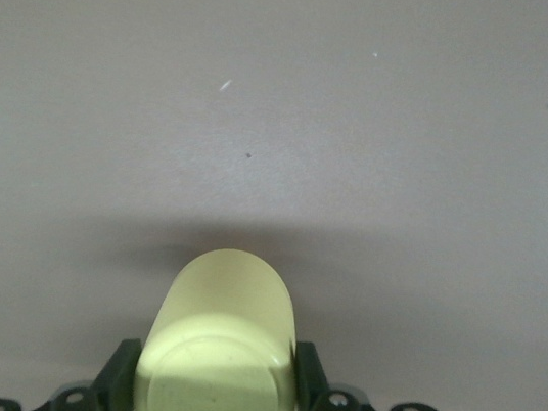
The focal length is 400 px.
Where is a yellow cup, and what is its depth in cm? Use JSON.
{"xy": [216, 397], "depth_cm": 12.9}
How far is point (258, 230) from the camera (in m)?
0.240
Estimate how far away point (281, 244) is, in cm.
24.0
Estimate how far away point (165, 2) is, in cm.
23.6
